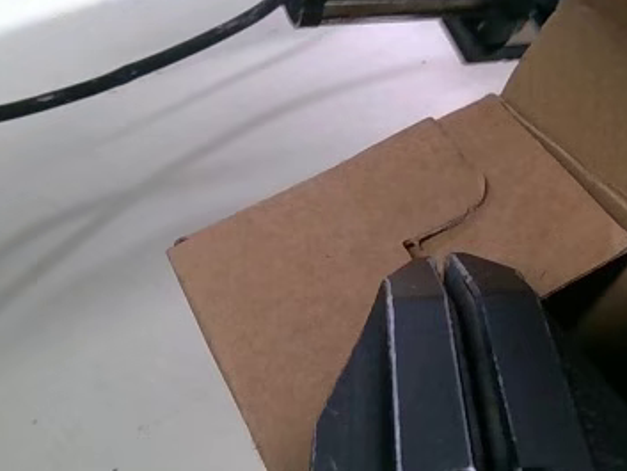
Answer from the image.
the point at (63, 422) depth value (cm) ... 20.0
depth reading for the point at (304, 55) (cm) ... 27.8
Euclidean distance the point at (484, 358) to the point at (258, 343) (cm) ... 4.6
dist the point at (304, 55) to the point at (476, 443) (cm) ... 23.5
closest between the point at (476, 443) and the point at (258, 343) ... point at (476, 443)
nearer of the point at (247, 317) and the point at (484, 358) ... point at (484, 358)
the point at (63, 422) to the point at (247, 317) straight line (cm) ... 11.6
